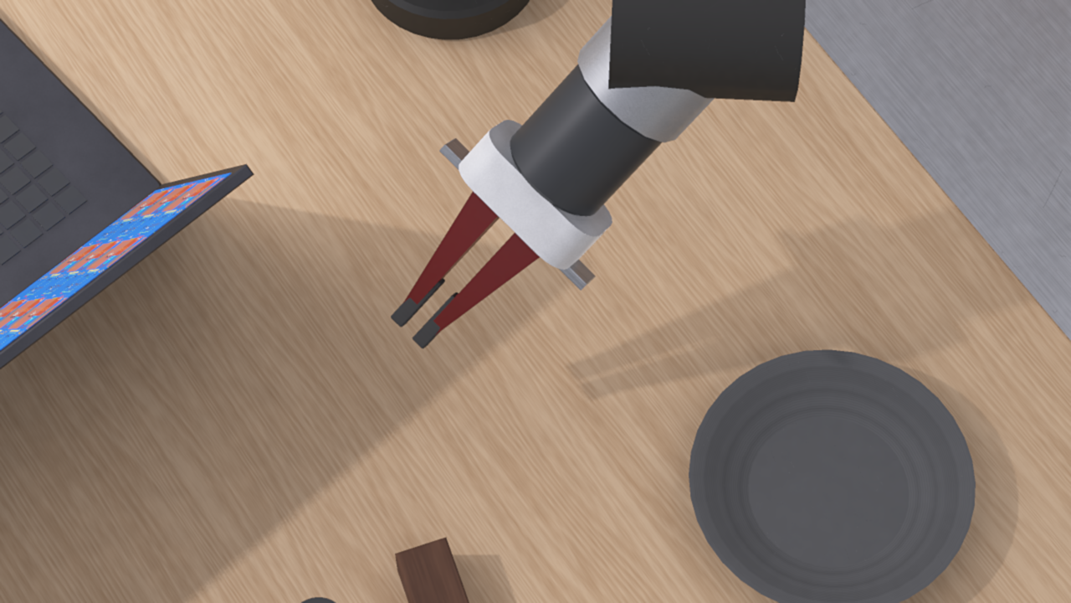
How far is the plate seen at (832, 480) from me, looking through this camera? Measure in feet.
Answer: 5.3
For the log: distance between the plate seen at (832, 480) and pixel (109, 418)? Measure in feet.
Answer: 1.6
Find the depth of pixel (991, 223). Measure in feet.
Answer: 8.7
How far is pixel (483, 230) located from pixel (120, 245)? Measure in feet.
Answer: 0.7
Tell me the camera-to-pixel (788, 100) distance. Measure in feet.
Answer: 4.7
